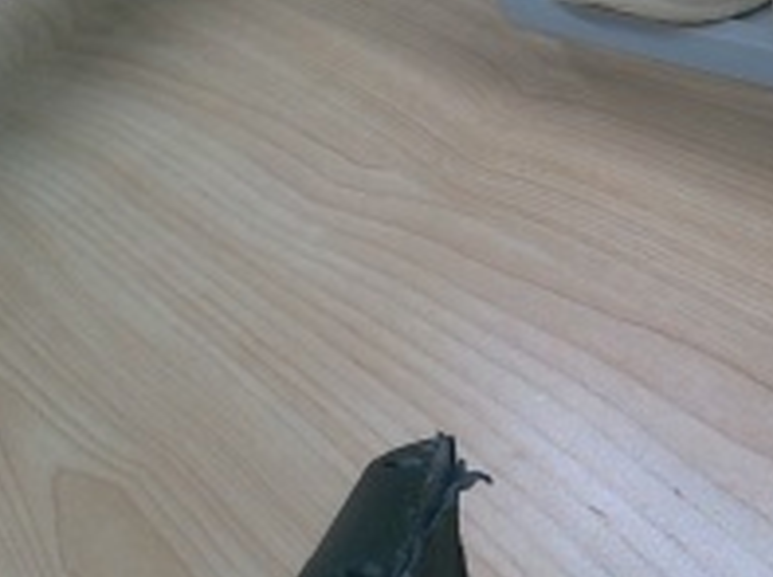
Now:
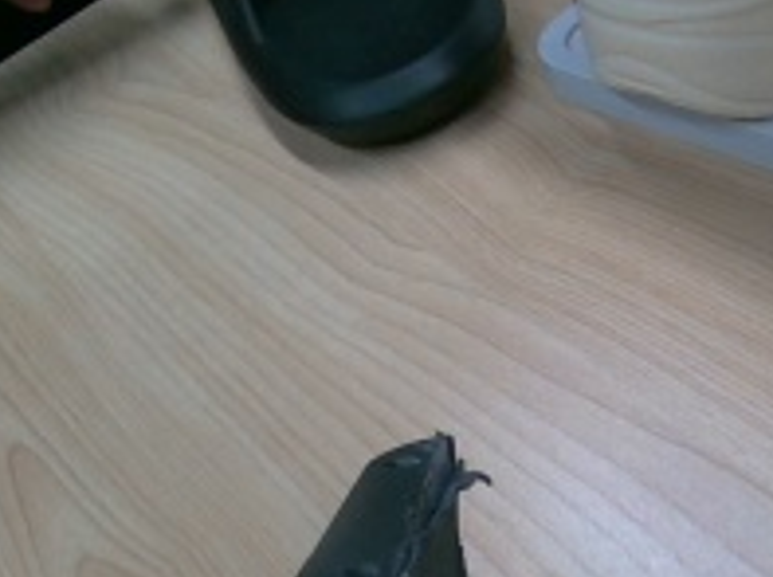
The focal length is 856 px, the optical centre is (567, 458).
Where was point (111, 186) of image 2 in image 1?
[71, 131]
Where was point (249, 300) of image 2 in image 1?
[213, 226]
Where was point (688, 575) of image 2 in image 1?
[650, 439]
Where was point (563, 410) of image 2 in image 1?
[525, 302]
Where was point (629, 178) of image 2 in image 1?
[583, 90]
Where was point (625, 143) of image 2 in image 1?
[578, 59]
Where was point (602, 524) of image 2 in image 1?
[566, 400]
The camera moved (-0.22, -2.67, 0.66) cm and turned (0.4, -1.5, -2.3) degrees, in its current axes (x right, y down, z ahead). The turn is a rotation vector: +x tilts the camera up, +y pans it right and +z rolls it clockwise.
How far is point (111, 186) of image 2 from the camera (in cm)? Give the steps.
In image 1: (71, 131)
Lens distortion: small
With the camera's turn undone = (71, 131) rotated by (-0.4, 1.5, 2.3) degrees = (115, 124)
Parallax in y = 124 - 186 = -62 px
Pixels from centre = 124 - 458 = -334 px
Depth = (focal length * move down - pixels from centre * move ahead) / parallax = (856 * (-2.67) - (-334) * 0.66) / (-62) = (-2285.52 - (-220.44)) / (-62) = -2065.08 / (-62) = 33.3 cm
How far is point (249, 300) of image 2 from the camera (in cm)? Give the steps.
In image 1: (213, 226)
Lens distortion: small
With the camera's turn undone = (213, 226) rotated by (-0.4, 1.5, 2.3) degrees = (249, 221)
Parallax in y = 221 - 300 = -79 px
Pixels from centre = 221 - 458 = -237 px
Depth = (focal length * move down - pixels from centre * move ahead) / parallax = (856 * (-2.67) - (-237) * 0.66) / (-79) = (-2285.52 - (-156.42)) / (-79) = -2129.1 / (-79) = 27.0 cm
